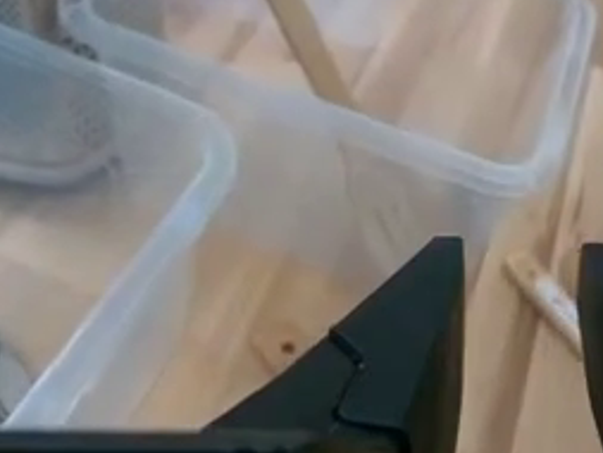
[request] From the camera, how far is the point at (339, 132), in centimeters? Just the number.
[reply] 35.4
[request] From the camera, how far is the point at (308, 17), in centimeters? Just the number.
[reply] 47.2
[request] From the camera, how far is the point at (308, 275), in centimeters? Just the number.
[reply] 48.3
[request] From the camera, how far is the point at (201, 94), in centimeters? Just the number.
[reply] 37.7
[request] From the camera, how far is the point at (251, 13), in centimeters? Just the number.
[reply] 63.3
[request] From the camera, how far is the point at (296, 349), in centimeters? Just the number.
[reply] 45.1
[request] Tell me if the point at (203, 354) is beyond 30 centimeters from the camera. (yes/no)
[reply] Yes.
